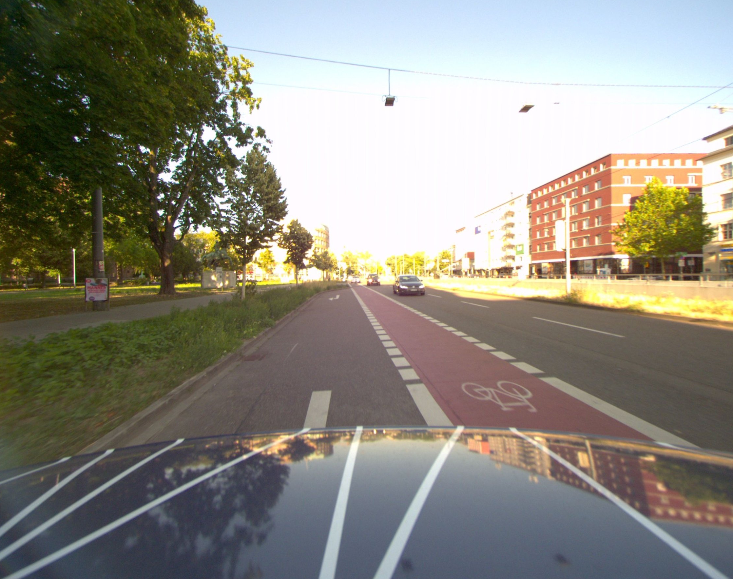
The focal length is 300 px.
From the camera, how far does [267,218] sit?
12.2 meters

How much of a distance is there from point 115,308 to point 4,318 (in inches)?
135

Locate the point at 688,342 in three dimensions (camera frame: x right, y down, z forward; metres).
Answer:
(6.90, 1.12, 6.63)

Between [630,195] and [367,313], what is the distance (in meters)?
57.6

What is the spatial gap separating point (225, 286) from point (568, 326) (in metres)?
29.5

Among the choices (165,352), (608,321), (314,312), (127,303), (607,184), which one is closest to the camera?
(165,352)

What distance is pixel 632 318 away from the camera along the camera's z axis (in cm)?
947

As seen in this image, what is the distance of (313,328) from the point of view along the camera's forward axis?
9.71m

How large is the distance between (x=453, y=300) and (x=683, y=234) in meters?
37.9

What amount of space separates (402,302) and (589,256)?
2065 inches

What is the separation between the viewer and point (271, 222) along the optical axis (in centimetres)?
1419

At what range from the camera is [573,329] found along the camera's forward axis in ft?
27.0

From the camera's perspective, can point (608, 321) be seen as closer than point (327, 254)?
Yes

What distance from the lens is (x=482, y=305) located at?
14203 mm

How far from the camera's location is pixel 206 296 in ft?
66.4

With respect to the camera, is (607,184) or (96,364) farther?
(607,184)

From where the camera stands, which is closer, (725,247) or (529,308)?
(529,308)

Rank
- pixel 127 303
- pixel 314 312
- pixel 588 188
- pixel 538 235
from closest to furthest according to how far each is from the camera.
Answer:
pixel 314 312 → pixel 127 303 → pixel 588 188 → pixel 538 235

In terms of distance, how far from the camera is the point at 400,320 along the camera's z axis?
34.2ft

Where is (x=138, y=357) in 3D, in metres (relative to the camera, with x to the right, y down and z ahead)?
(-4.30, 1.28, 5.58)

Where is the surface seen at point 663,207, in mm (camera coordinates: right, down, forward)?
(33983, -9476, 34657)

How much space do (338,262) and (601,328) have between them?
63248mm

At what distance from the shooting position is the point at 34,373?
13.6 ft
